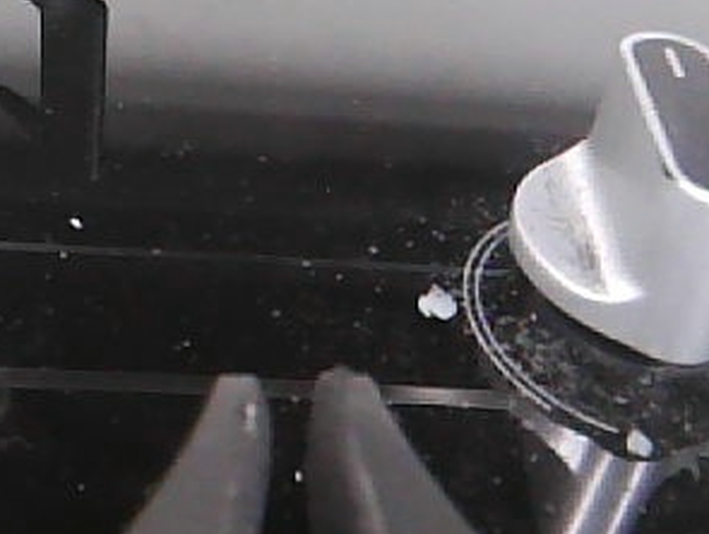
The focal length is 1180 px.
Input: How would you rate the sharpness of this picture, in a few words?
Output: Rather soft and grainy
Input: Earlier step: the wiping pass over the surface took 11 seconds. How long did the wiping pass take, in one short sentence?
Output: The wiping pass took 11 seconds.
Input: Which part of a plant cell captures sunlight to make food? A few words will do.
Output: The chloroplast
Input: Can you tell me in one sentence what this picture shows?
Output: Two grey gripper fingers reach over a shiny black surface dotted with pale crumbs, with a silver control knob on the right.
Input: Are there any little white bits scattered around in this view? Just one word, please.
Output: Yes
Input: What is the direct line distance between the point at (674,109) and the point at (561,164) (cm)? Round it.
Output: 3 cm
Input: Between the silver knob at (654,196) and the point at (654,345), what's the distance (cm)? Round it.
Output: 2 cm
